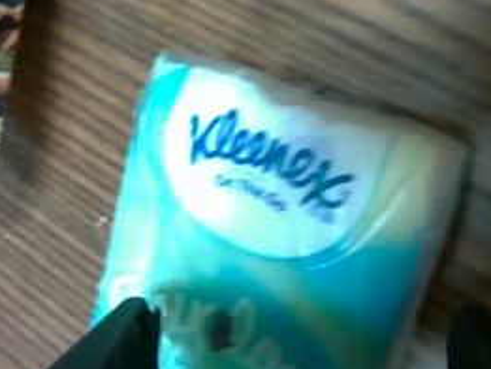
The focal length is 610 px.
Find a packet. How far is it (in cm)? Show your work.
Position in the image: (290, 189)
Edge pixels: (113, 231), (410, 325)
Apparent size = sqrt((410 - 113)^2 + (325 - 231)^2) = 312 px
Physical size: about 5.3 cm
Depth = focal length * physical size / apparent size = 610 * 5.3 / 312 = 10.4 cm
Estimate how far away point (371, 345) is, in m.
0.097
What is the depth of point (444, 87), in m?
0.110
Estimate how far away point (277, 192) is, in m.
0.096
